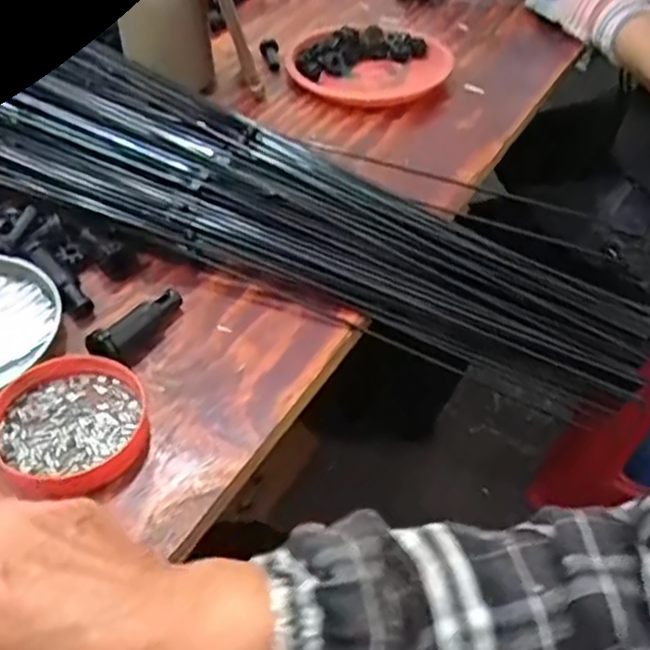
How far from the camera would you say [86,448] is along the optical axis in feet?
1.269

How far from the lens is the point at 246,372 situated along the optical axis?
0.434 meters

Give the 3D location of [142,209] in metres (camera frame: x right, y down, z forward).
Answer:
(-0.125, -0.079, 0.498)

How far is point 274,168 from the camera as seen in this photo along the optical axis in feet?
1.723

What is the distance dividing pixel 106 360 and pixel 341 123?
0.355 metres

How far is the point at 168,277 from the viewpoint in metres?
0.494

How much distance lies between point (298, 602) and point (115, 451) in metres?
0.162

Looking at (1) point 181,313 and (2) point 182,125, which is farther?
(2) point 182,125

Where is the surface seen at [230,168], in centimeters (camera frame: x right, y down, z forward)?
(-6.8, -11.2, 52.0)

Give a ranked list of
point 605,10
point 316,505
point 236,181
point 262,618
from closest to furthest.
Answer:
1. point 262,618
2. point 236,181
3. point 605,10
4. point 316,505

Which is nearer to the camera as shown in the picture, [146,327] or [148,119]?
[146,327]

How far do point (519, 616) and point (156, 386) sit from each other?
240 millimetres

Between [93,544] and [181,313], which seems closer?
[93,544]

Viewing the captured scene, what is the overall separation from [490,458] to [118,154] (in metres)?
0.944

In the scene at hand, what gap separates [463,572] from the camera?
0.278m

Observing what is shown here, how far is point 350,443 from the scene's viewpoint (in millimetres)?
1293

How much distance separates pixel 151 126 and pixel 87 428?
252 mm

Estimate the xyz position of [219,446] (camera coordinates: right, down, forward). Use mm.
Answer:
(-57, 66, 397)

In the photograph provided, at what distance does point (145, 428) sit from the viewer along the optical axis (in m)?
0.399

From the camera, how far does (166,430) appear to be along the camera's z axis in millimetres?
402

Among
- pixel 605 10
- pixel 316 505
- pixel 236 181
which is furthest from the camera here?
pixel 316 505

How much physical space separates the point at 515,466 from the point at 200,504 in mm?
998

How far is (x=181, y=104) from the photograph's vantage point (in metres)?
0.567
